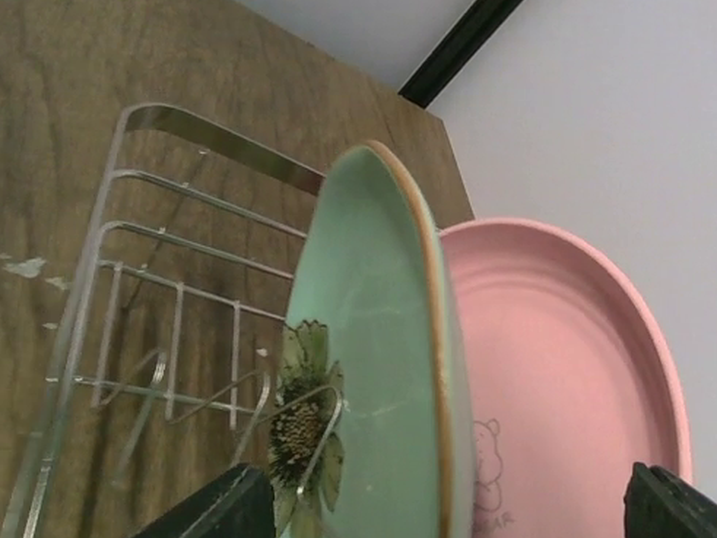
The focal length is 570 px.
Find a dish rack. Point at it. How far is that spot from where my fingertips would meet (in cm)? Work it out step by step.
Where the fingertips would meet: at (450, 499), depth ≈ 9.5 cm
Dish rack: at (91, 366), depth ≈ 26.4 cm
Ahead = object depth - fingertip depth = 26.4 - 9.5 = 16.9 cm
Right of the fingertips ≈ -16.5 cm
Down from the fingertips ≈ -0.1 cm
Straight-line distance = √(ahead² + right² + down²) = √(16.9² + (-16.5)² + (-0.1)²) = 23.6 cm
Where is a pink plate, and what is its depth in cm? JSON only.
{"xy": [576, 389], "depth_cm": 21.3}
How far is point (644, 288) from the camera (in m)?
0.431
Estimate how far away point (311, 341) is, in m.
0.267
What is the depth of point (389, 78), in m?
0.708
